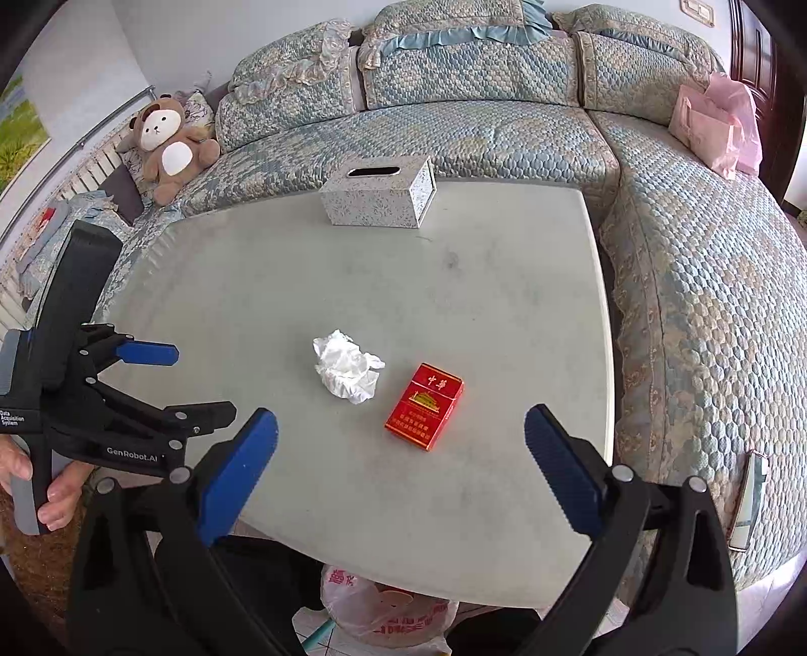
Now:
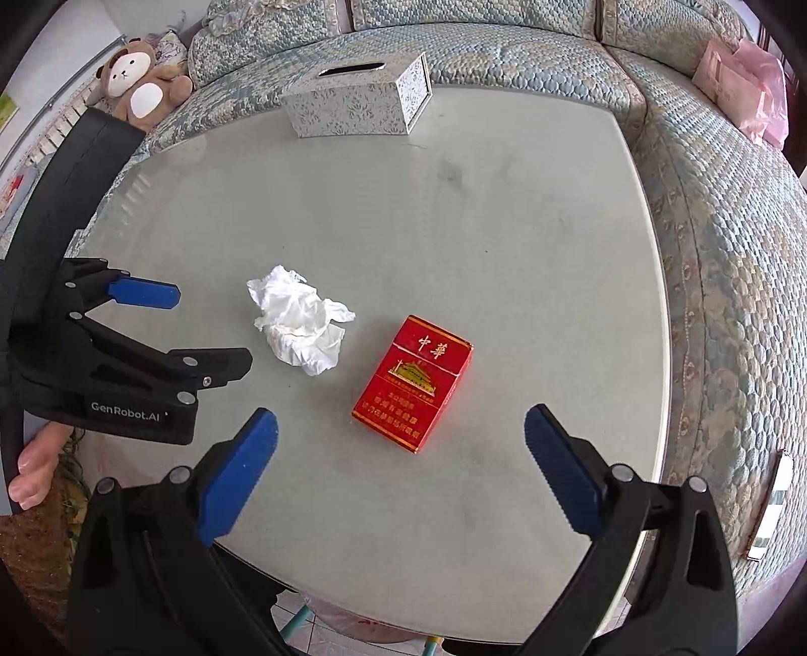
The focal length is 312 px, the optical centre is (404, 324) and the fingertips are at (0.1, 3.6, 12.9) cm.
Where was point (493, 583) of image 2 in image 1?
[487, 549]
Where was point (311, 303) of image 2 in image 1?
[355, 355]
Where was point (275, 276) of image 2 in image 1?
[334, 337]
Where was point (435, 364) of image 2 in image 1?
[438, 392]
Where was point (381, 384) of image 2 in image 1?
[404, 406]
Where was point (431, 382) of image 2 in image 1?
[437, 404]
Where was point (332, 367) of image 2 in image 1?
[370, 397]
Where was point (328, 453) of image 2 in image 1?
[366, 455]
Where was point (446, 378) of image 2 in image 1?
[446, 401]
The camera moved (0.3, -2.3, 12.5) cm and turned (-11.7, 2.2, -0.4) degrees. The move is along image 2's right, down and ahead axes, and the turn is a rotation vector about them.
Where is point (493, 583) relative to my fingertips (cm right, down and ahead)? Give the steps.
Same point in image 1: (487, 549)
Lens distortion: too large to triangulate
Estimated depth ≈ 17.1 cm
Right of the camera ≈ 6.9 cm
Down from the camera ≈ 20.1 cm
From the fingertips = (right, down, depth) − fingertips = (6.9, 20.1, 17.1) − (0.1, 3.6, 12.9) = (6.8, 16.5, 4.2) cm
Is that point where the fingertips would close? no
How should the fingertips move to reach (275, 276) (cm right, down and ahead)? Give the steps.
Same point in image 1: (334, 337)
Lens distortion: too large to triangulate
Estimated depth ≈ 25.2 cm
Right of the camera ≈ -11.3 cm
Down from the camera ≈ -4.1 cm
From the fingertips = (right, down, depth) − fingertips = (-11.3, -4.1, 25.2) − (0.1, 3.6, 12.9) = (-11.4, -7.7, 12.3) cm
Is that point where the fingertips would close? no
